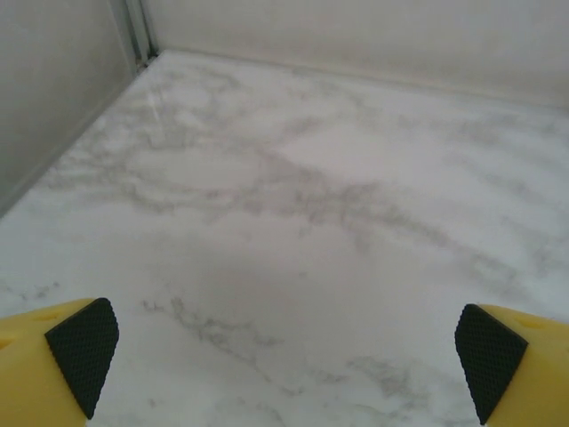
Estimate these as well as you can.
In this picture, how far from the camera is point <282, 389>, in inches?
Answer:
about 8.0 in
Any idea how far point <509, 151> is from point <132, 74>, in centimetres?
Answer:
about 46.2 cm
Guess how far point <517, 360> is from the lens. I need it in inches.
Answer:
about 2.8 in
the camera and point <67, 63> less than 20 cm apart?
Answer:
no
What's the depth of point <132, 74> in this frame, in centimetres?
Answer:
about 46.1 cm
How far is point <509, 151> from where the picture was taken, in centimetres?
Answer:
about 34.4 cm
